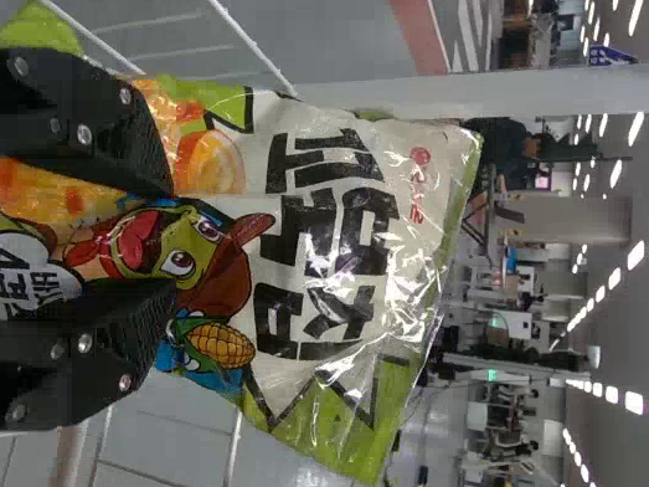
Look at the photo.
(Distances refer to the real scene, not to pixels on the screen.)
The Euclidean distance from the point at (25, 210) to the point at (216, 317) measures 2.5 inches.
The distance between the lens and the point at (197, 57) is 9.4 inches.
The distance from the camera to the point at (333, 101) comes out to 9.5 inches.
